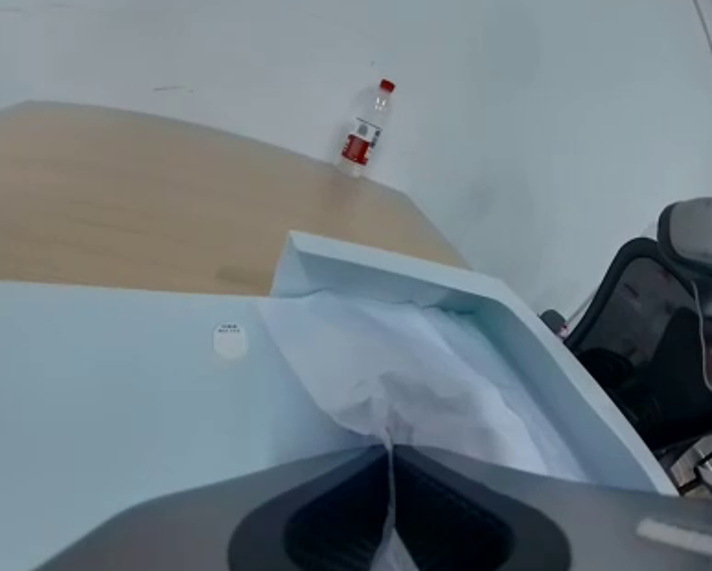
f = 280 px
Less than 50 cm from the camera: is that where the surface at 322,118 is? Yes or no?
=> No.
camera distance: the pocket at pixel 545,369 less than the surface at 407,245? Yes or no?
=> Yes.
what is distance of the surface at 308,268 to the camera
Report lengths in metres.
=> Somewhere near 0.179 m.
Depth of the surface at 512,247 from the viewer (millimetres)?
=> Around 946 mm.
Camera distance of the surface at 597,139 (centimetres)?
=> It's 71.5 cm away.
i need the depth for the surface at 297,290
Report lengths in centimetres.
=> Around 18.8 cm.
